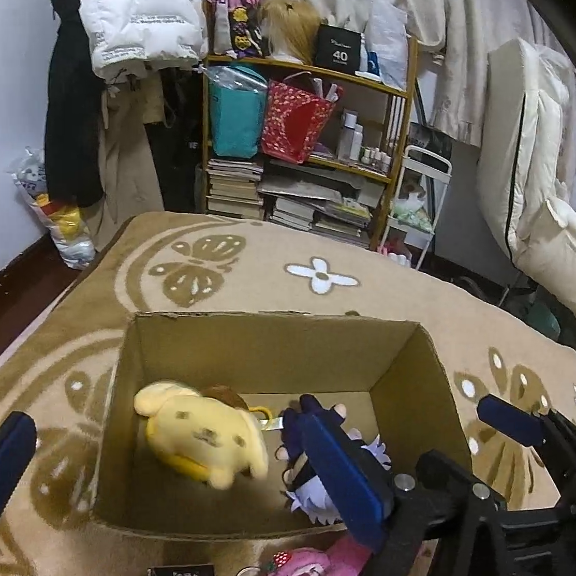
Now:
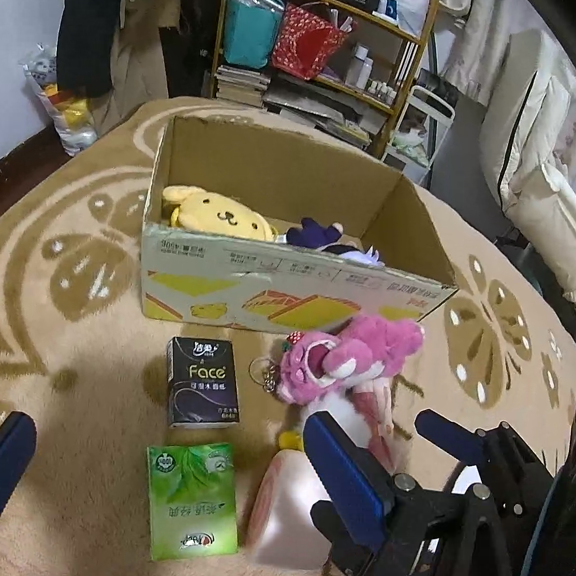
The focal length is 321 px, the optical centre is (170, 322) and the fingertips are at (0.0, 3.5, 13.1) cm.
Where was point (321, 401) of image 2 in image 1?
out of view
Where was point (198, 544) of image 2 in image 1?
out of view
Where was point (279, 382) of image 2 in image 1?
out of view
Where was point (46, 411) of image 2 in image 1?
out of view
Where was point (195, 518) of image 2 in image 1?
out of view
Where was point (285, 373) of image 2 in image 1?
out of view
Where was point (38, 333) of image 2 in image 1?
[23, 538]
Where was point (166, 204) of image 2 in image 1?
[138, 415]
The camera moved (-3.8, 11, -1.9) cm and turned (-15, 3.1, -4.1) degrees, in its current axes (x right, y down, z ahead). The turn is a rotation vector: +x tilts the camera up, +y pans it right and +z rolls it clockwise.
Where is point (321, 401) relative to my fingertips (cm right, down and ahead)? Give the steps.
In image 1: out of view, so can't triangulate
Depth ≈ 20.0 cm
Right of the camera ≈ 10.5 cm
Down from the camera ≈ 5.5 cm
From the fingertips = (right, down, depth) − fingertips = (10.5, 5.5, 20.0) − (0.0, 3.5, 13.1) = (10.5, 2.0, 6.9) cm
Between the fingers? no
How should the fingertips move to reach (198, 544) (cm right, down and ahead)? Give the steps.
In image 1: out of view, so can't triangulate
Depth ≈ 15.7 cm
Right of the camera ≈ 1.7 cm
Down from the camera ≈ 13.2 cm
From the fingertips = (right, down, depth) − fingertips = (1.7, 13.2, 15.7) − (0.0, 3.5, 13.1) = (1.7, 9.7, 2.6) cm
Between the fingers? no
